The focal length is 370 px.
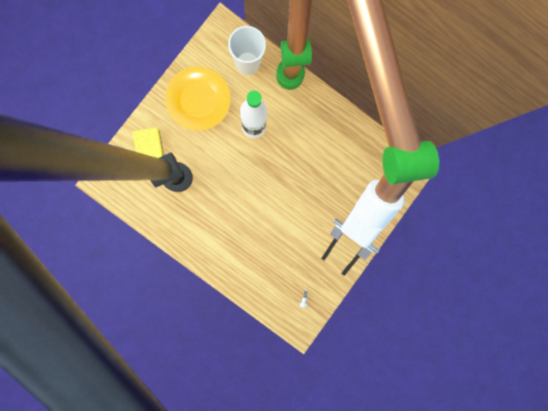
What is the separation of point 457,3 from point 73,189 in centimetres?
154.4

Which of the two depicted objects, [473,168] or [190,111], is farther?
[473,168]

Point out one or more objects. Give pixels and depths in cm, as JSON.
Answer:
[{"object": "cup", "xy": [247, 49], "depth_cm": 93.3}, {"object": "sponge", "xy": [148, 142], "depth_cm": 90.5}, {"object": "bottle", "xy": [253, 115], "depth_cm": 77.4}, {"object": "plate", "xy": [197, 98], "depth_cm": 93.6}]

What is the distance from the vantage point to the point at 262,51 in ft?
2.869

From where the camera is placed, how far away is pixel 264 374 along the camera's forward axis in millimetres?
1606

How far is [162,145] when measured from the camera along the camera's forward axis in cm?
92.9

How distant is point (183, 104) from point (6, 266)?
82.6 centimetres

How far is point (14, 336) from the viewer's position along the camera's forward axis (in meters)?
0.170

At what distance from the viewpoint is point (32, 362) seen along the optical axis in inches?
6.98

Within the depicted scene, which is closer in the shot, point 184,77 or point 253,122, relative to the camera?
point 253,122

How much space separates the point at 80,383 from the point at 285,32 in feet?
3.666

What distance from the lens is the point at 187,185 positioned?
35.38 inches

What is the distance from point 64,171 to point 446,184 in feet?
5.546

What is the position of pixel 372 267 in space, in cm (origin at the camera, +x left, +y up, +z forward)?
(-44.4, -27.9, 165.0)

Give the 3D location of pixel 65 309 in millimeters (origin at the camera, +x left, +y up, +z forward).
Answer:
(108, -54, 190)

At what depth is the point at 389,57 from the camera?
484 millimetres

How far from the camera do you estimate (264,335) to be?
5.287ft

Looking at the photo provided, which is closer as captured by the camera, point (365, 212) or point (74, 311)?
point (74, 311)
